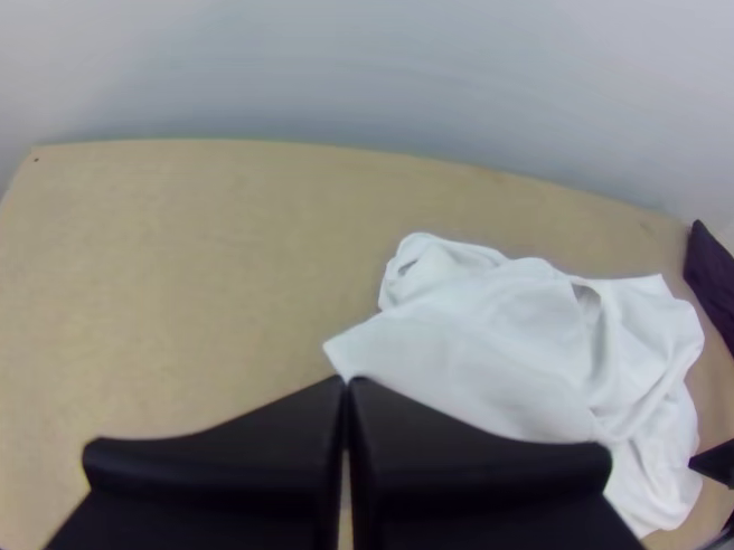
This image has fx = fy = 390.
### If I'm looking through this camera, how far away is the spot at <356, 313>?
Somewhere near 12.7 inches.

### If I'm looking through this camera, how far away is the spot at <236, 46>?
Somewhere near 13.0 inches.

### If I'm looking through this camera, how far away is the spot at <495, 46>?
Somewhere near 14.1 inches.

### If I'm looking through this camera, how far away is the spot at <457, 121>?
Somewhere near 17.5 inches.

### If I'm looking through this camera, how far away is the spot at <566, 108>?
Somewhere near 17.0 inches.

